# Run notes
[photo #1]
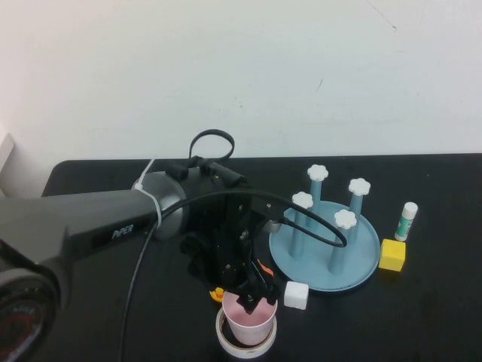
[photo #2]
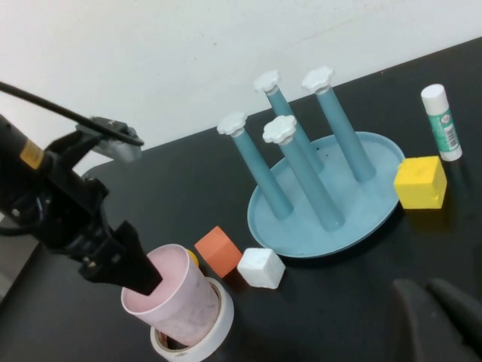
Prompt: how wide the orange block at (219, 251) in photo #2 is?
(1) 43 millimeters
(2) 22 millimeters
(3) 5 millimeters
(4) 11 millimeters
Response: 1

